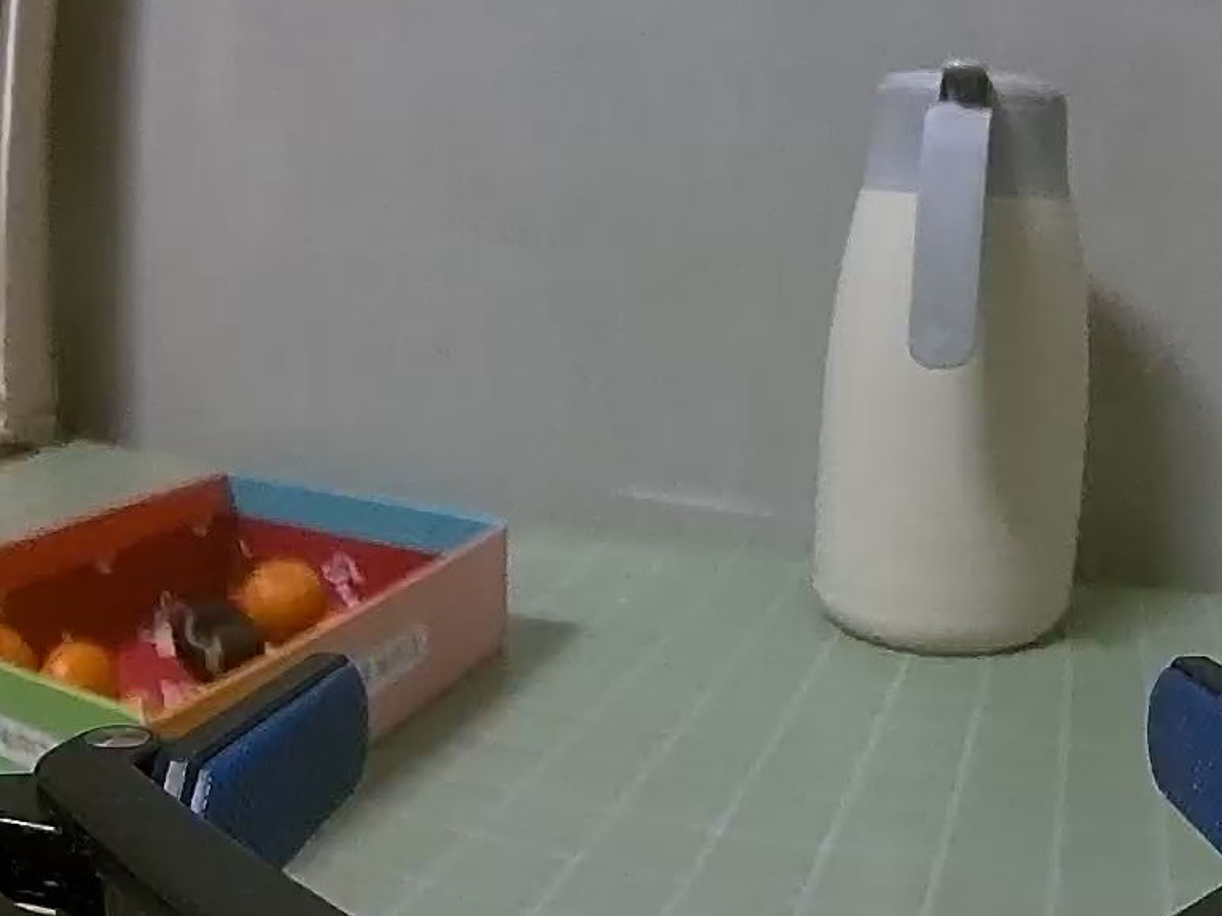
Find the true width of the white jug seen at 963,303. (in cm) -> ~11.9 cm
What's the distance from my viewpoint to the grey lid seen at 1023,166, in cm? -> ~51.9 cm
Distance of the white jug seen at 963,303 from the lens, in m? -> ~0.472 m
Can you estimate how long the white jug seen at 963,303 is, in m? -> ~0.265 m
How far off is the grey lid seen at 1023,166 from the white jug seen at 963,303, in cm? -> ~8.8 cm
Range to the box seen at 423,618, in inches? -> ~17.7 in
